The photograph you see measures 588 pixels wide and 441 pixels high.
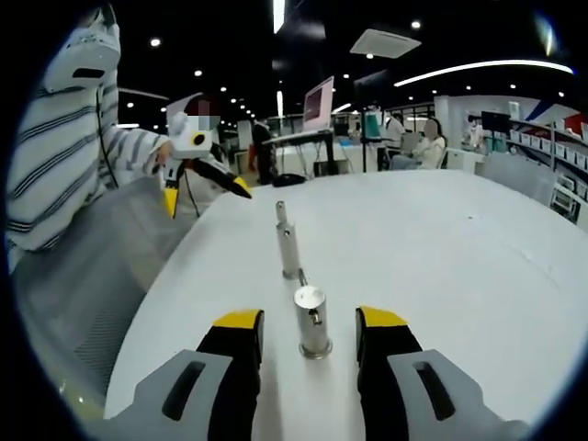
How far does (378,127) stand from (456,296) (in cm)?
188.5

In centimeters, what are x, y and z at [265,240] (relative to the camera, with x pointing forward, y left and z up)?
(31.3, 6.1, -2.5)

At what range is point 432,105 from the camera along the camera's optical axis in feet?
12.832

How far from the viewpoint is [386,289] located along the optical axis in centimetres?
18.5

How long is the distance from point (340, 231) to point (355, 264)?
0.090 metres

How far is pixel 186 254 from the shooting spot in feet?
0.964

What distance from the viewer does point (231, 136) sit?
15.730 feet

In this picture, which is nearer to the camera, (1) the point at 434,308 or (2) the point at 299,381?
(2) the point at 299,381

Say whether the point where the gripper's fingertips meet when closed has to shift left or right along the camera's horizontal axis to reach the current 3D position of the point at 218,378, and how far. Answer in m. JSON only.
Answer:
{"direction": "left", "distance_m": 0.033}

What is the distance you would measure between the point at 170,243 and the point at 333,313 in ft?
1.153

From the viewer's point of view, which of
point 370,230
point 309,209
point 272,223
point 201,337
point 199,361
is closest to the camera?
point 199,361

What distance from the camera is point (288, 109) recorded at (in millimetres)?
4959

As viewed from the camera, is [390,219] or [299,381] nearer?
[299,381]

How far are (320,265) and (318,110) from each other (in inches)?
31.50

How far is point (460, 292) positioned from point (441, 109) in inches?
239.39

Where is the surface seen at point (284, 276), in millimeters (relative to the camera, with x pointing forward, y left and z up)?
(228, 23, -62)

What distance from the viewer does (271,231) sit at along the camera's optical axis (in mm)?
344

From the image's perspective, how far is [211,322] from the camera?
16.4cm

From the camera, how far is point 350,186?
55.4cm

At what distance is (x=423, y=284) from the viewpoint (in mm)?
180

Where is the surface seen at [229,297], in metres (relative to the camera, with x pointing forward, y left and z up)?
(0.198, 0.084, -0.082)

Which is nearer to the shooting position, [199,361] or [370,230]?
[199,361]

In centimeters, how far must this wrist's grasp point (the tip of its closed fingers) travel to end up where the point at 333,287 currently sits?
8.2

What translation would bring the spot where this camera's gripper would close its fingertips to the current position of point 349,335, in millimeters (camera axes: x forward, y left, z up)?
(18, -35, -33)

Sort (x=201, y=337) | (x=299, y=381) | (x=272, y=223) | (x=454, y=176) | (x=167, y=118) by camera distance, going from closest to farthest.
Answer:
(x=299, y=381), (x=201, y=337), (x=272, y=223), (x=454, y=176), (x=167, y=118)

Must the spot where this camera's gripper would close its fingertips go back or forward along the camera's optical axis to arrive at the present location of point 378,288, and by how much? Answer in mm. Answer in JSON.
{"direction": "forward", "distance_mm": 65}

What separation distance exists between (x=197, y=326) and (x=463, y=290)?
289 mm
